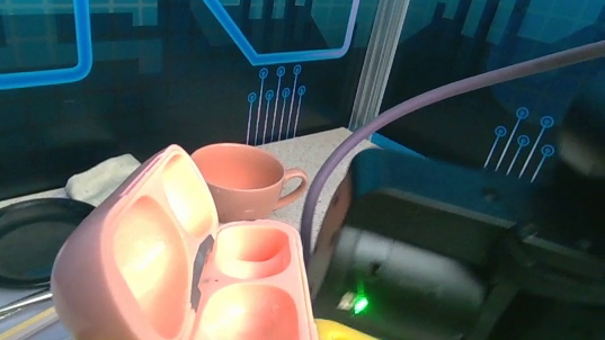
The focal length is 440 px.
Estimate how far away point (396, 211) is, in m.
0.14
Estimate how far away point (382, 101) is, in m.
0.87
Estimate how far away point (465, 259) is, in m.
0.14
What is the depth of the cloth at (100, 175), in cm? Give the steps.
Physical span ≈ 8.7 cm
Edges: (75, 200), (122, 155)
Apparent span = √((122 - 75)² + (200 - 155)²) = 65 px
Distance from the camera = focal length · physical span / apparent span = 440 · 8.7 / 65 = 58.9 cm
